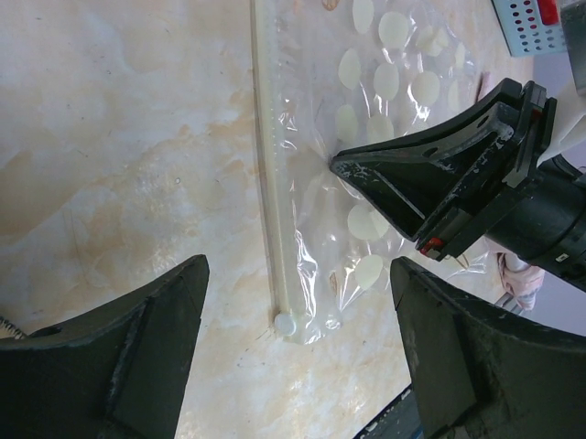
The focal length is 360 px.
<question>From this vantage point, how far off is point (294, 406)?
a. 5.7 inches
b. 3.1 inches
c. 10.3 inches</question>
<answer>c. 10.3 inches</answer>
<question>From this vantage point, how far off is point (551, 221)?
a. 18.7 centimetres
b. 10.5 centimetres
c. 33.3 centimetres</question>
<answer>a. 18.7 centimetres</answer>
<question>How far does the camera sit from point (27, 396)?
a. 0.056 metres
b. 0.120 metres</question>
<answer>a. 0.056 metres</answer>
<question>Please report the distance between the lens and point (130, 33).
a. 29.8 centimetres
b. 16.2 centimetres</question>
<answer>b. 16.2 centimetres</answer>
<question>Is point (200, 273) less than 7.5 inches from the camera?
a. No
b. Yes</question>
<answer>b. Yes</answer>
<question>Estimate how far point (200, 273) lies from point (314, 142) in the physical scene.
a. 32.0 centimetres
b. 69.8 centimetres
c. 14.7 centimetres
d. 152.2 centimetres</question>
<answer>c. 14.7 centimetres</answer>
